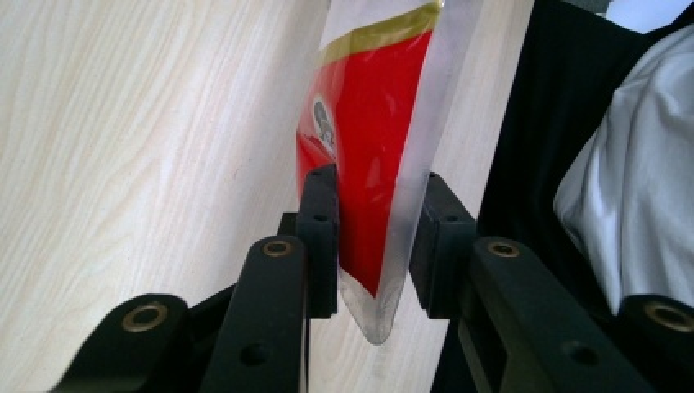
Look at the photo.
- Estimate how far from the lens the pouch at 377,154 is.
- Roughly 7.8 cm
- Estimate how far from the lens the spot at 324,216 is.
- Roughly 8.6 cm
- Estimate how far from the lens the spot at 288,182 is.
- Roughly 26.2 cm
- Estimate how far from the lens the spot at 45,298 is.
- Roughly 24.1 cm
